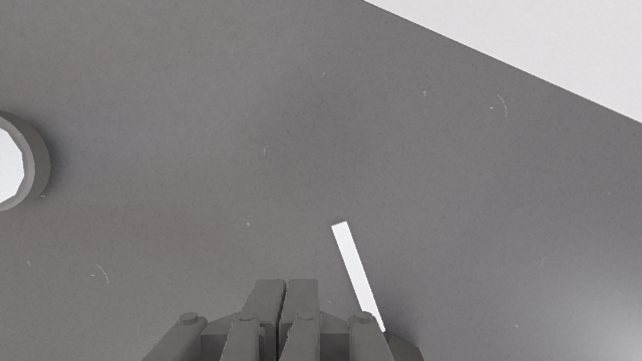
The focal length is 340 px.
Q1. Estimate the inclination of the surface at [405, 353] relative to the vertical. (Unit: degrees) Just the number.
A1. 0

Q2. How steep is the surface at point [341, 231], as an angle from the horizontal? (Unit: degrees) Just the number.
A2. 1

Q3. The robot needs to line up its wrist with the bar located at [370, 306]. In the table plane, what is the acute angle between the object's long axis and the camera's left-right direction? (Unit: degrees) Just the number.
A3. 70

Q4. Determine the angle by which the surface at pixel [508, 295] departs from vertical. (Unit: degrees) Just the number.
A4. 90

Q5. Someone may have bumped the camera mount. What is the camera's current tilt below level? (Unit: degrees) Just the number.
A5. 79

